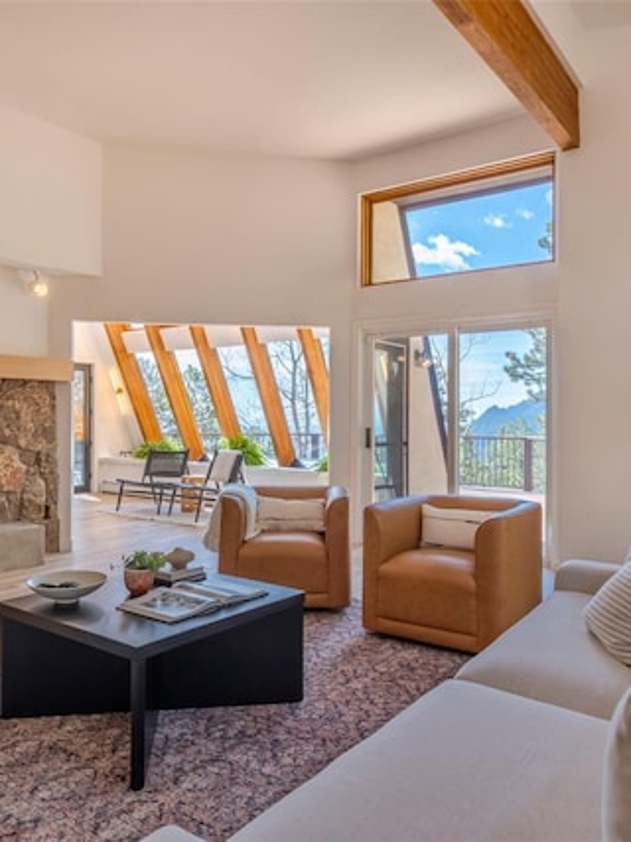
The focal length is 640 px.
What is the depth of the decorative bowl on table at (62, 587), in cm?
247.7
